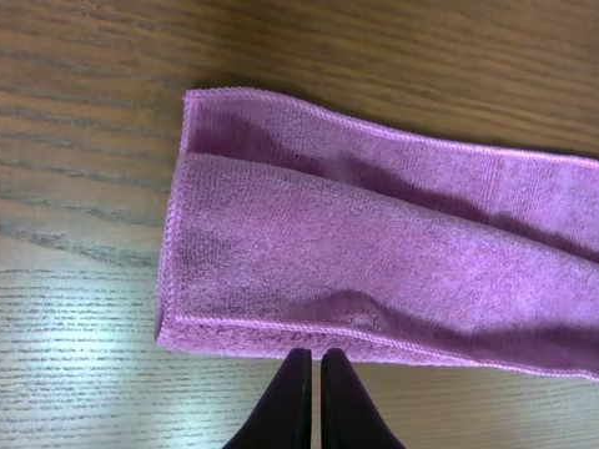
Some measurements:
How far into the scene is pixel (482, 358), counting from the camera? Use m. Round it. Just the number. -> 0.22
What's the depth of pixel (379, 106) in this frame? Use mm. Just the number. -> 199
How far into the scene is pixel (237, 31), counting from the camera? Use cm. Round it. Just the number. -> 18
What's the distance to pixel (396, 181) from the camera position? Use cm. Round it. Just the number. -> 21
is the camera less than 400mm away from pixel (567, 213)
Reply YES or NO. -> YES.
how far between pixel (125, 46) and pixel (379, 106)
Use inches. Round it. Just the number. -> 5
